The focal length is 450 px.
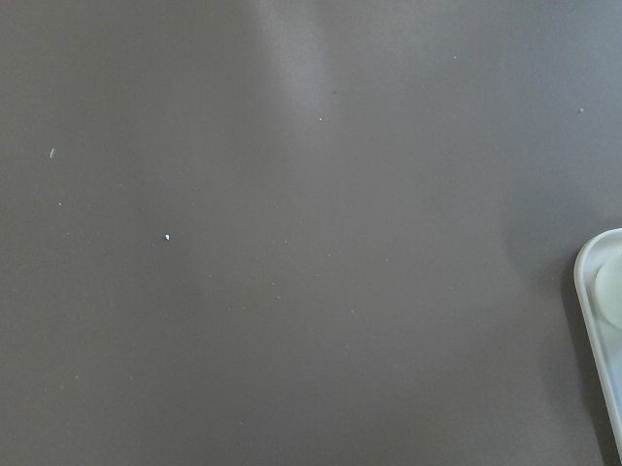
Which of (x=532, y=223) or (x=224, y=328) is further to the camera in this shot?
(x=532, y=223)

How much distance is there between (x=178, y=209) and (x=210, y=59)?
0.115 meters

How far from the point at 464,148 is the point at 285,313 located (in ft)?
0.591

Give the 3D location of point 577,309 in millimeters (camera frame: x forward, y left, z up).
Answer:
(328, -193, -53)

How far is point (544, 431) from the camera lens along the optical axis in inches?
12.35

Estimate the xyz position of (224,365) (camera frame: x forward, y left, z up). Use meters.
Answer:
(0.305, 0.059, -0.088)

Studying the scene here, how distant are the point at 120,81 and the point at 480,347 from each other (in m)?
0.320

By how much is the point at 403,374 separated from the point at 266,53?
253 millimetres

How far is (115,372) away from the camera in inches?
11.78

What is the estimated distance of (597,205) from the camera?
34.0 centimetres

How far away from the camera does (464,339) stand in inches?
12.54

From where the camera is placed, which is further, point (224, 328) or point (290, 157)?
point (290, 157)

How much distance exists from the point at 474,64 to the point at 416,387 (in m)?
0.246

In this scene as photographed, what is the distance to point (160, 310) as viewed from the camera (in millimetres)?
307

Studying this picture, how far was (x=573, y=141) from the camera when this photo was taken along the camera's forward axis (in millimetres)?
346

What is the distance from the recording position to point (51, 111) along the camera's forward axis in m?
0.321

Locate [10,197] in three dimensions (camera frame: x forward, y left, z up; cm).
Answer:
(31.0, 20.8, 2.6)

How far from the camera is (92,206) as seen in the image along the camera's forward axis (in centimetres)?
31.3

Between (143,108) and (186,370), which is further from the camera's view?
(143,108)

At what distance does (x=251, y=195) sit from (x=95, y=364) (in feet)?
0.503

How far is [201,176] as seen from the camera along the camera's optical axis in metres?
0.322
